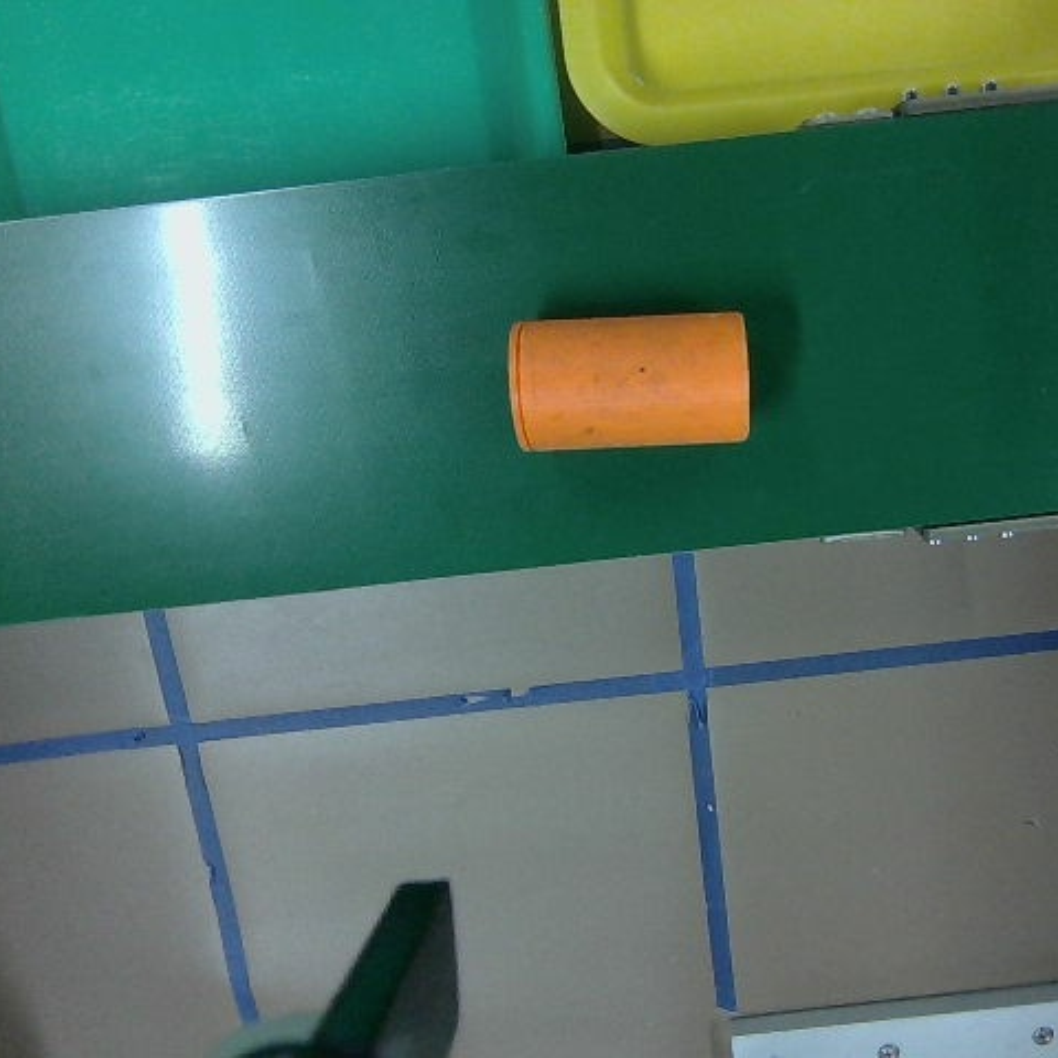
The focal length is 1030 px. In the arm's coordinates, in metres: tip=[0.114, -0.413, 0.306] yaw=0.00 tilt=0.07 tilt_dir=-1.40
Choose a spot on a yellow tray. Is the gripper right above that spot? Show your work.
Yellow tray: pixel (671, 71)
Spot straight below the gripper: (702, 530)
Offset right in the image: about -0.009 m
Offset up in the image: about 0.195 m
Image right, in the arm's axes = (cos(yaw), sin(yaw)) = (cos(0.00), sin(0.00)) = (1.000, 0.000)
Image up, in the arm's axes = (-sin(yaw), cos(yaw)) = (0.000, 1.000)
Move = offset right * image right + offset up * image up = -0.009 * (1.000, 0.000) + 0.195 * (0.000, 1.000) = (-0.009, 0.195) m
New position = tip + move = (0.114, -0.413) + (-0.009, 0.195) = (0.105, -0.218) m
Length of the move = sqrt((-0.009)^2 + 0.195^2) = 0.195 m
Lined up (within 0.02 m)? 0.195 >= 0.02, so no
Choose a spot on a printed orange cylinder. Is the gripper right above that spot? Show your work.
Printed orange cylinder: pixel (622, 380)
Spot straight below the gripper: (702, 530)
Offset right in the image: about -0.028 m
Offset up in the image: about 0.074 m
Image right, in the arm's axes = (cos(yaw), sin(yaw)) = (cos(0.00), sin(0.00)) = (1.000, 0.000)
Image up, in the arm's axes = (-sin(yaw), cos(yaw)) = (0.000, 1.000)
Move = offset right * image right + offset up * image up = -0.028 * (1.000, 0.000) + 0.074 * (0.000, 1.000) = (-0.028, 0.074) m
New position = tip + move = (0.114, -0.413) + (-0.028, 0.074) = (0.086, -0.339) m
Length of the move = sqrt((-0.028)^2 + 0.074^2) = 0.079 m
Lined up (within 0.02 m)? 0.079 >= 0.02, so no
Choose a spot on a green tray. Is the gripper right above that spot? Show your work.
Green tray: pixel (109, 100)
Spot straight below the gripper: (702, 530)
Offset right in the image: about -0.239 m
Offset up in the image: about 0.189 m
Image right, in the arm's axes = (cos(yaw), sin(yaw)) = (cos(0.00), sin(0.00)) = (1.000, 0.000)
Image up, in the arm's axes = (-sin(yaw), cos(yaw)) = (0.000, 1.000)
Move = offset right * image right + offset up * image up = -0.239 * (1.000, 0.000) + 0.189 * (0.000, 1.000) = (-0.239, 0.189) m
New position = tip + move = (0.114, -0.413) + (-0.239, 0.189) = (-0.125, -0.224) m
Length of the move = sqrt((-0.239)^2 + 0.189^2) = 0.305 m
Lined up (within 0.02 m)? 0.305 >= 0.02, so no
